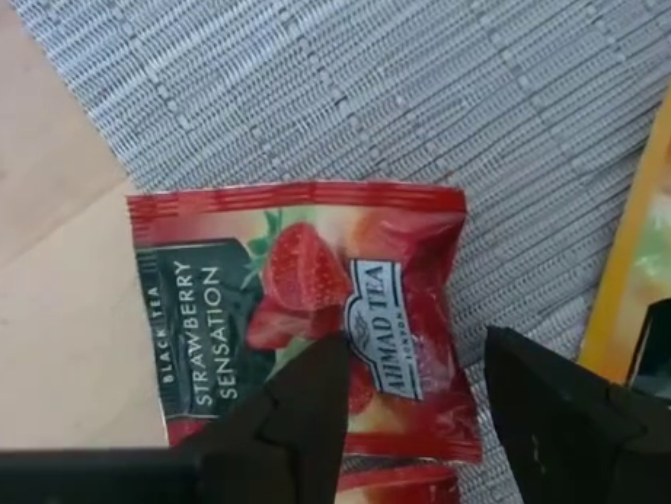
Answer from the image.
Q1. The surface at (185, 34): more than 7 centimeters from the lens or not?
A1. Yes.

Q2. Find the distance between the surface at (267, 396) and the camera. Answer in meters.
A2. Approx. 0.072 meters.

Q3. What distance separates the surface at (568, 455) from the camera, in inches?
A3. Approx. 2.6 inches.

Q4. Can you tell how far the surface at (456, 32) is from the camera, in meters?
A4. Approx. 0.106 meters.

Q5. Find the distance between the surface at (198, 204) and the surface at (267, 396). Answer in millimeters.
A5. Approx. 55 millimeters.

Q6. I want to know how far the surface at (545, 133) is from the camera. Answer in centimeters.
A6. Approx. 10.6 centimeters.

